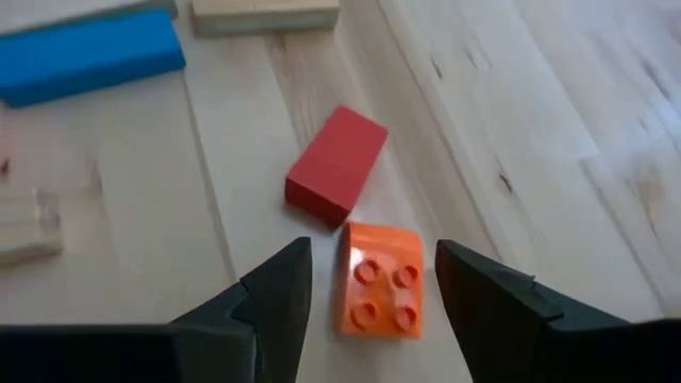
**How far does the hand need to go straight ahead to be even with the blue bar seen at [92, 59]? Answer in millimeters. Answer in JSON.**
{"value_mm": 65}

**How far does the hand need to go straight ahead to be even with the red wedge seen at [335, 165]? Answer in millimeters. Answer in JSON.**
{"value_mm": 49}

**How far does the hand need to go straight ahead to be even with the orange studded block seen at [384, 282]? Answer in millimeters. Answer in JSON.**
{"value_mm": 18}

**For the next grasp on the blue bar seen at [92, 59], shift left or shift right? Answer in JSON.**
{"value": "left"}

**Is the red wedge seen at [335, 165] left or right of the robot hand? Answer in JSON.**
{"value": "left"}

